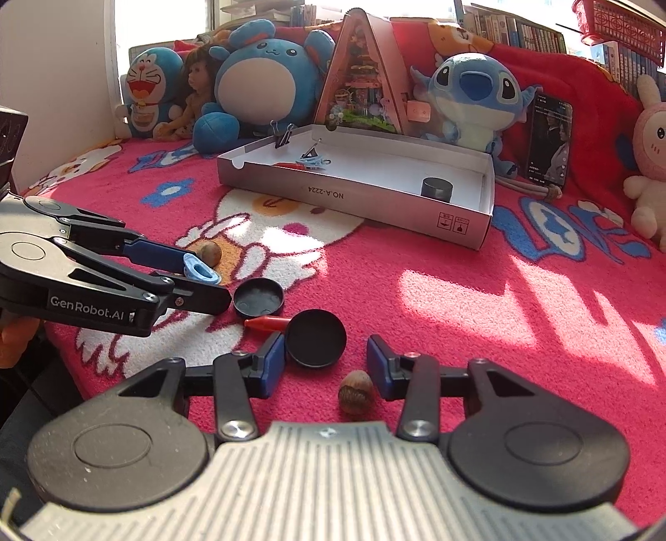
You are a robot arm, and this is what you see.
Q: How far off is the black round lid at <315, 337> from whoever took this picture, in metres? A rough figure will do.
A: Around 0.15 metres.
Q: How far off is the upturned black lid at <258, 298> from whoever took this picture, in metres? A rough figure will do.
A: Around 0.20 metres.
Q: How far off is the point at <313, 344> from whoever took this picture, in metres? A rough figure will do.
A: Around 0.15 metres.
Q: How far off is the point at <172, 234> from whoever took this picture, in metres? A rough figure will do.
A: Around 0.26 metres.
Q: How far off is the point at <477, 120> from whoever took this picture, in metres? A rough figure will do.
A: Around 0.37 metres.
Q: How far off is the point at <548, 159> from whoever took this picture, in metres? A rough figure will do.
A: Around 0.39 metres.
